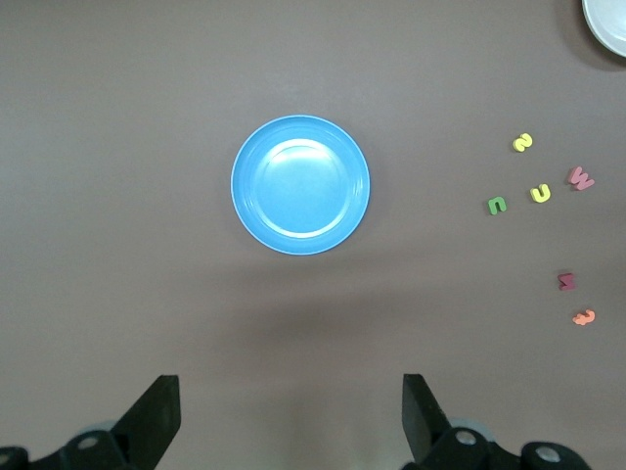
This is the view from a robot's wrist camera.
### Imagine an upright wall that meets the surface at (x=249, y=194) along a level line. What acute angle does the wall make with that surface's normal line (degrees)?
21 deg

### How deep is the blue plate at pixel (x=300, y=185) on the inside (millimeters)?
15 millimeters

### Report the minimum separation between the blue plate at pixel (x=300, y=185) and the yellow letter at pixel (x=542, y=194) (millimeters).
245 millimeters

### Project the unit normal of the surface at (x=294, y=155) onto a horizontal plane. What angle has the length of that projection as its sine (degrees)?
1 deg

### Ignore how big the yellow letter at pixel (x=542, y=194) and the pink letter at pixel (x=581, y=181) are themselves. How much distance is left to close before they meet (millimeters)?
31 millimeters

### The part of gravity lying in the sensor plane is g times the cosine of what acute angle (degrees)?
81 deg

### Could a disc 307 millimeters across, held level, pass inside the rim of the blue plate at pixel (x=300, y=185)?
no

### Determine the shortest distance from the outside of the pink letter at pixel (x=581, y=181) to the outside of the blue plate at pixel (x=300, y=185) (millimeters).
300 millimeters

